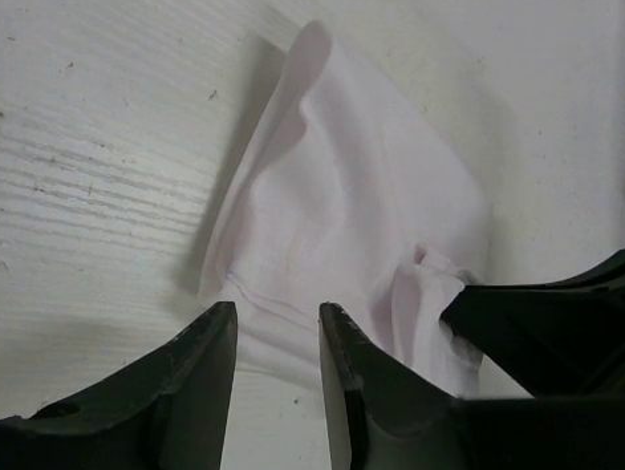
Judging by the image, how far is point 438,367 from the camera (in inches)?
10.11

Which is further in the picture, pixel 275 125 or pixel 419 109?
pixel 419 109

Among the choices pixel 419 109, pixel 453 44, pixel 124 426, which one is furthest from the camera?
pixel 453 44

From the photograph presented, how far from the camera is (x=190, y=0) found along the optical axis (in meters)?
0.200

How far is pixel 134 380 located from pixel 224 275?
0.096 m

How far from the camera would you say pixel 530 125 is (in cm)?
41.1

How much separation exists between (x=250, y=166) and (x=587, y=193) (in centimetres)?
40.6

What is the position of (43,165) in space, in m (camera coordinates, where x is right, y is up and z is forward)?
(-0.085, 0.022, 0.160)

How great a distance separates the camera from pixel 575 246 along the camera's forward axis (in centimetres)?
47.3

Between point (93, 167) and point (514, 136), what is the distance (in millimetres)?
317

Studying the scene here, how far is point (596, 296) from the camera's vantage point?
24.7cm

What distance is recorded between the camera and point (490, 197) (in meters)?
0.363

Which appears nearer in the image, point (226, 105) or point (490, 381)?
point (226, 105)

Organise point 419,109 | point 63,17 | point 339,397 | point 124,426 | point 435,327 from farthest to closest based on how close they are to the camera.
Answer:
point 419,109 → point 435,327 → point 63,17 → point 339,397 → point 124,426

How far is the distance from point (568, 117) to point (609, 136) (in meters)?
0.112

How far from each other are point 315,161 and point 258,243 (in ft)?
0.135

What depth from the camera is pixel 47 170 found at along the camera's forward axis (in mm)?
161

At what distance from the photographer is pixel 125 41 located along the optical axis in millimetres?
181

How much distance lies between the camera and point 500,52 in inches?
14.89

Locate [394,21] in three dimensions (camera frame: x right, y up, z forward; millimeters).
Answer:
(45, 117, 291)

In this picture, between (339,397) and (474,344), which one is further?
(474,344)

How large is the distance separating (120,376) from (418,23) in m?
0.280

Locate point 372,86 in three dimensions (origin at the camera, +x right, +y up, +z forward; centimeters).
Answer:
(2.5, 6.2, 22.1)
